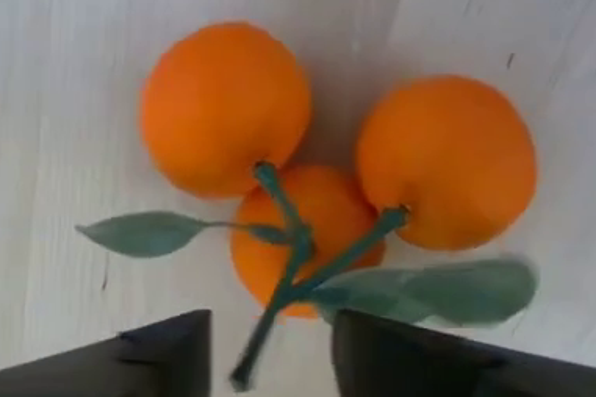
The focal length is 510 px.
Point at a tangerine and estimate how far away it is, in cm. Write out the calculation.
Position in the image: (226, 97)
Endpoints: (161, 171), (286, 47)
Size in pixels = √((286 − 161)² + (171 − 47)²) = 176 px
Real size ≈ 4.1 cm
Depth = focal length × real size / size in pixels = 510 × 4.1 / 176 = 11.9 cm
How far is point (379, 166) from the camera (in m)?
0.122
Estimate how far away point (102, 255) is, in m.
0.164
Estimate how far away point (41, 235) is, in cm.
16.3
